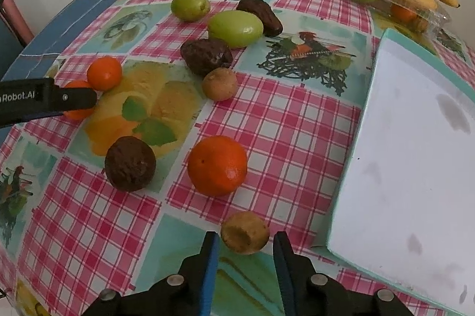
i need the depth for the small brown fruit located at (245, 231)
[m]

approximately 0.113 m

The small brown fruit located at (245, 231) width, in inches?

approximately 1.0 in

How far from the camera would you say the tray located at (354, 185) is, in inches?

approximately 5.5 in

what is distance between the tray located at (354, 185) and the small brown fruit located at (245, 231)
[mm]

approximately 83 mm

